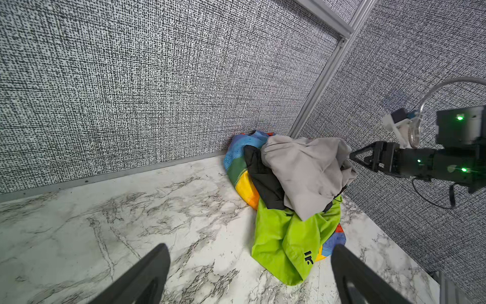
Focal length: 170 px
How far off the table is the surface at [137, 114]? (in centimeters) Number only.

12.4

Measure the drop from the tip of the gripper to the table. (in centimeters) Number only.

30.0

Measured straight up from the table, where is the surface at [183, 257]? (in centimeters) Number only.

0.0

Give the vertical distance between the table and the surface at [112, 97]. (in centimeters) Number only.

16.3

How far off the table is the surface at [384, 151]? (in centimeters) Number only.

28.0

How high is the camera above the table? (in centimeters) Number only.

39.3

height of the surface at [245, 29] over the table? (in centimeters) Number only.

35.3

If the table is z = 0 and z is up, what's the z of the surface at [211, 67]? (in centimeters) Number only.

25.3

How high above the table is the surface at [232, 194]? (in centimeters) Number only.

0.0

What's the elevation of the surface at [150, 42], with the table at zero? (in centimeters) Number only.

27.8

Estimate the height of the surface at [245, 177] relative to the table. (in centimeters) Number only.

4.3

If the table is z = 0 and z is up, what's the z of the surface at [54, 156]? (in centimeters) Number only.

4.1

